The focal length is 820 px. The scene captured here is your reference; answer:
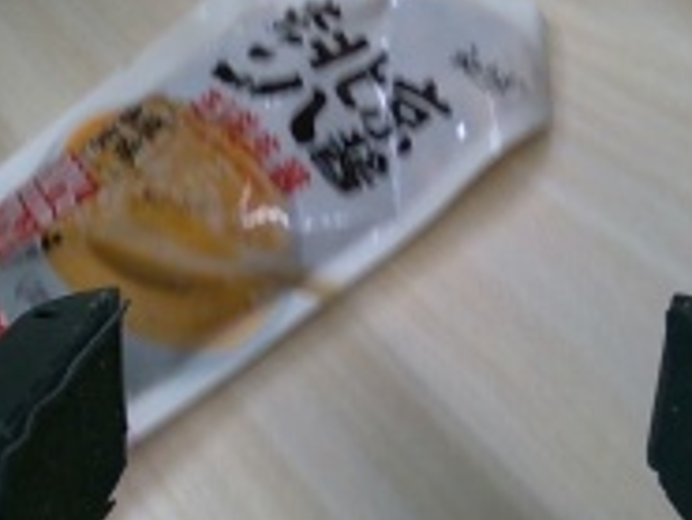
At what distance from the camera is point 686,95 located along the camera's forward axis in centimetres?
18.5

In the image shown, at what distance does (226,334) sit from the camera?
0.171m

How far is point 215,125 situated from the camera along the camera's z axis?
0.629ft

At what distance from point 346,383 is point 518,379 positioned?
3.5 centimetres

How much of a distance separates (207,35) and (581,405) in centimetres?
13.2

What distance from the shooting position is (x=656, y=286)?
16.6 cm

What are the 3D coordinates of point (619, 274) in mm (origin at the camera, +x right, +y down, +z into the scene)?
(56, 3, 169)

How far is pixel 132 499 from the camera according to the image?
170 millimetres

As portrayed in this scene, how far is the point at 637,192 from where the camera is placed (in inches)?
6.96

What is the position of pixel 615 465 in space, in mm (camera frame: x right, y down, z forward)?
(50, 38, 152)

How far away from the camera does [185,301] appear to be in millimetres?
169

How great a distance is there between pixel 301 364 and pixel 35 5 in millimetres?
156

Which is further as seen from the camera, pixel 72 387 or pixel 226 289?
pixel 226 289

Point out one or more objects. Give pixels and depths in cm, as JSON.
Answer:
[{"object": "pouch", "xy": [241, 177], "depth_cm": 17.7}]

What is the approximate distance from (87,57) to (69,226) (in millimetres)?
76

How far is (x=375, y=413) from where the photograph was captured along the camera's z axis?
0.167 meters

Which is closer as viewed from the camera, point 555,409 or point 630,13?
point 555,409
